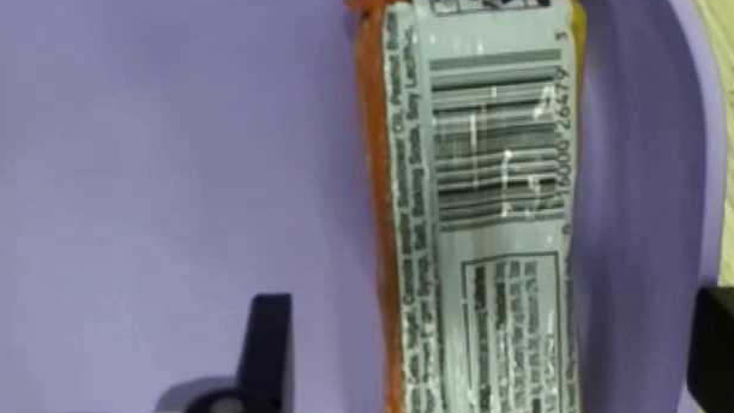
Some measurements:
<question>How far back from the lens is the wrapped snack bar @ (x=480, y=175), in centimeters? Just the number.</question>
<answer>16.3</answer>
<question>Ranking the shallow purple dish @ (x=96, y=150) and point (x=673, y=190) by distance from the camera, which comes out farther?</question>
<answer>shallow purple dish @ (x=96, y=150)</answer>
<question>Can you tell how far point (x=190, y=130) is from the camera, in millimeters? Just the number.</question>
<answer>192</answer>
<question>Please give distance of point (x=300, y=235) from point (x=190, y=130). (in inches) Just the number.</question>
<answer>1.3</answer>
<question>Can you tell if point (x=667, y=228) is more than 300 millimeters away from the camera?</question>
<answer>no</answer>
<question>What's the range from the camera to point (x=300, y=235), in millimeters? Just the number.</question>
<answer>197</answer>
